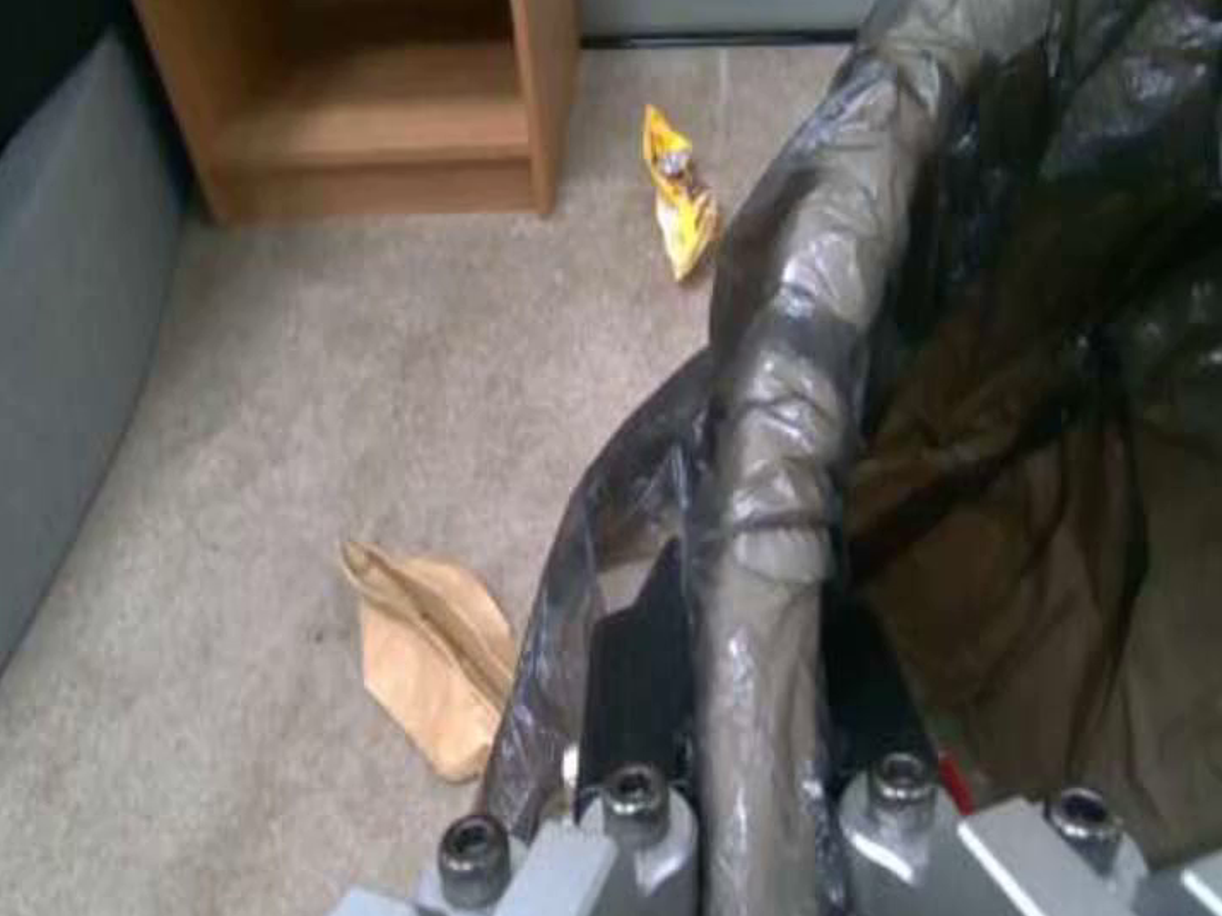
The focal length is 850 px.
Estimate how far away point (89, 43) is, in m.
0.765
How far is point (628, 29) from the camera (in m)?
1.130
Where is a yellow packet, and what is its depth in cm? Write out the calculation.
Position in the image: (687, 211)
Edge pixels: (660, 112), (699, 259)
Size in pixels = √((699 - 660)² + (259 - 112)²) = 152 px
Physical size ≈ 16.4 cm
Distance from the camera = focal length · physical size / size in pixels = 850 · 16.4 / 152 = 91.7 cm
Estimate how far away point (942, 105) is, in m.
0.146
